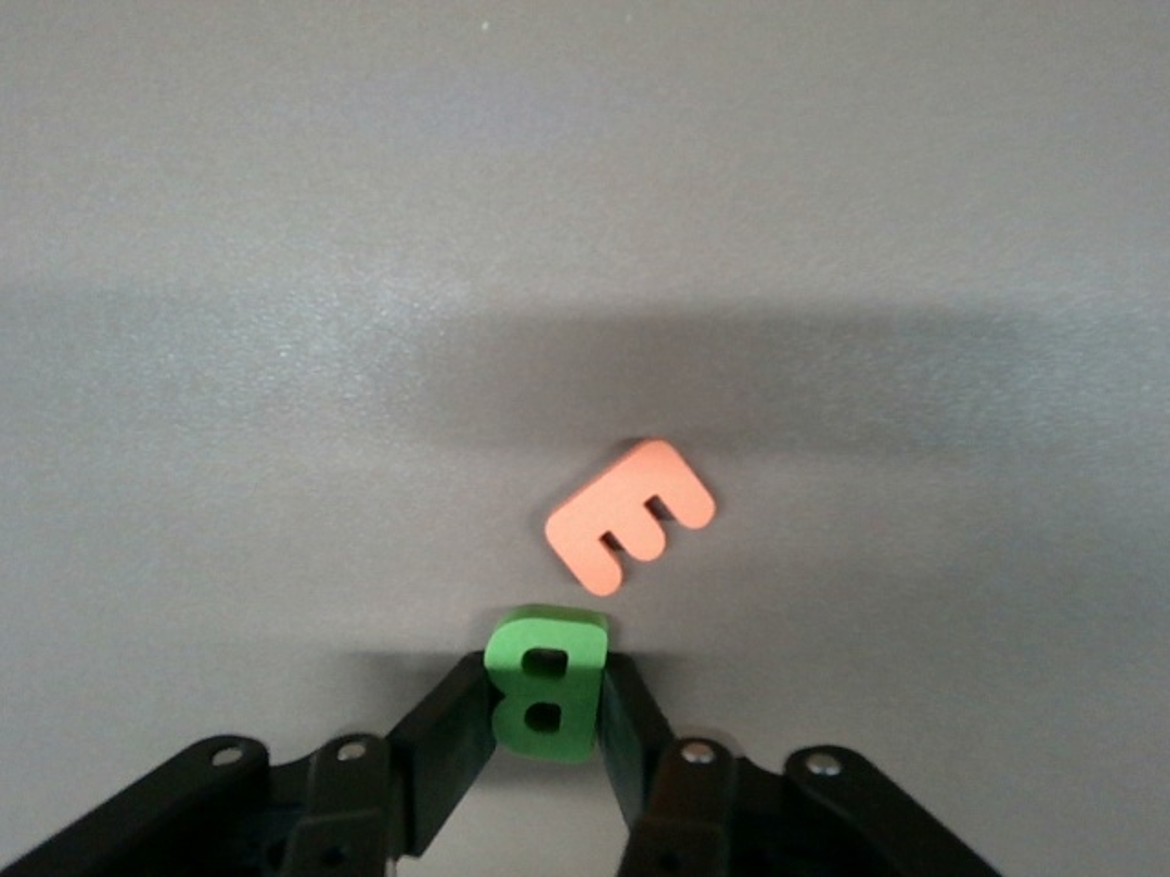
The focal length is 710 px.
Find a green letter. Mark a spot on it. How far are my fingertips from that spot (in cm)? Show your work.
Where the fingertips would meet: pixel (546, 714), depth ≈ 16.4 cm
Green letter: pixel (545, 649), depth ≈ 15.5 cm
Ahead = object depth - fingertip depth = 15.5 - 16.4 = -0.9 cm
Right of the fingertips ≈ 0.0 cm
Down from the fingertips ≈ -1.8 cm
Straight-line distance = sqrt(ahead^2 + right^2 + down^2) = sqrt((-0.9)^2 + 0.0^2 + (-1.8)^2) = 2.0 cm
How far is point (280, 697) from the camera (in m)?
0.16
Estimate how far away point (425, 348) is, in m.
0.15
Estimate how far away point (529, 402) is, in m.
0.15
